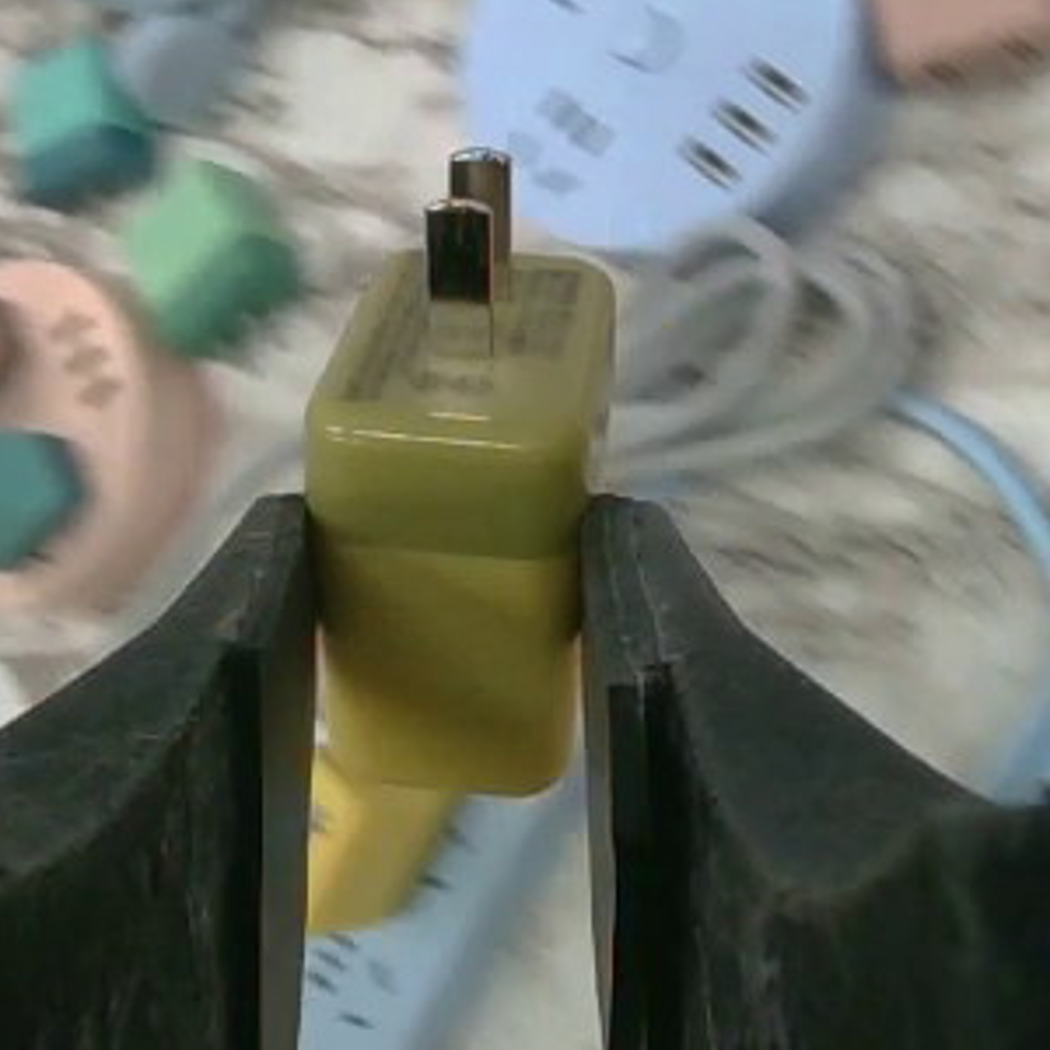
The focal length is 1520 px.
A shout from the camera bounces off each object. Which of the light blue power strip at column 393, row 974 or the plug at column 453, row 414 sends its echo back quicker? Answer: the plug
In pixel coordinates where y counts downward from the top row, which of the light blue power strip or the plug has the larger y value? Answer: the light blue power strip
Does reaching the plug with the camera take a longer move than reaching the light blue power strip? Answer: no
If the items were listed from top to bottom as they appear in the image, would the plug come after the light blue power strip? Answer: no
